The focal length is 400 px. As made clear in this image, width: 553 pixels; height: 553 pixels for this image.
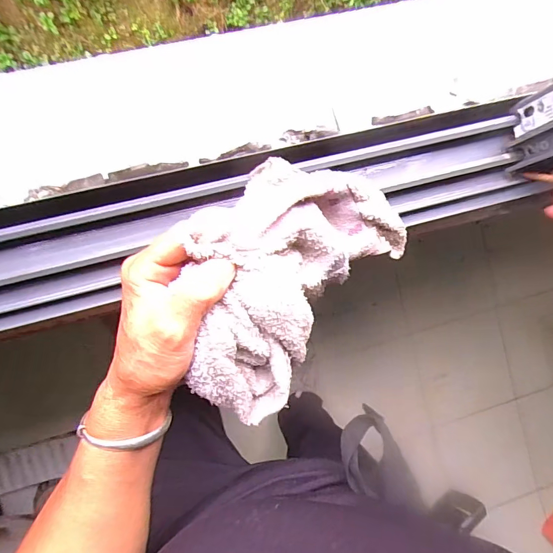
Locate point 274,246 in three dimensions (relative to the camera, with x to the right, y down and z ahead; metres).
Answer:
(-0.001, -0.019, 0.249)

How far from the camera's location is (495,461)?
4.214 feet

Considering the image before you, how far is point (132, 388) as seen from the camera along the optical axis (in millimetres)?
244

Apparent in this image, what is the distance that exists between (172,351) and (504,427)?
4.620ft

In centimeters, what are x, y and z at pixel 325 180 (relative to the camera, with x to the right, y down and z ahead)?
(3.5, -6.9, 28.5)

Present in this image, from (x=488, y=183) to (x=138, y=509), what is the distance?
39.7 cm

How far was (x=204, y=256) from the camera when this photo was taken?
0.768 ft

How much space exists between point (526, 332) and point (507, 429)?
0.325 metres

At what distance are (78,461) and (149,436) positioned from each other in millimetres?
45

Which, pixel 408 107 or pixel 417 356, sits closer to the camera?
pixel 408 107

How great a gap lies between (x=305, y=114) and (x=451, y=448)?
1.240 metres

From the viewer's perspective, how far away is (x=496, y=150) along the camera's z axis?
0.356 metres

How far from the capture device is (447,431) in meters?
1.233

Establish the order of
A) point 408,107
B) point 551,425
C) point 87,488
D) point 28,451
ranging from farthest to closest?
1. point 551,425
2. point 28,451
3. point 408,107
4. point 87,488

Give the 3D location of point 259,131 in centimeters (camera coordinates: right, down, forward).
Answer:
(-1.4, -12.1, 33.2)

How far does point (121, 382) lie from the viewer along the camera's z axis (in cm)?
24.5

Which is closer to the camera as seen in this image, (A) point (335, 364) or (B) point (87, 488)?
(B) point (87, 488)

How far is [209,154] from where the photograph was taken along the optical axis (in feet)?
1.049

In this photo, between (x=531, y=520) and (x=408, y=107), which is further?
(x=531, y=520)

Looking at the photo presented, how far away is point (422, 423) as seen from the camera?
3.968 feet

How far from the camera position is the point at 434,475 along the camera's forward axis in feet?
3.906

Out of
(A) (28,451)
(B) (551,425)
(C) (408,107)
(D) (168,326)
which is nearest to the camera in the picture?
(D) (168,326)

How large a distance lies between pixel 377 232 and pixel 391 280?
0.971 meters
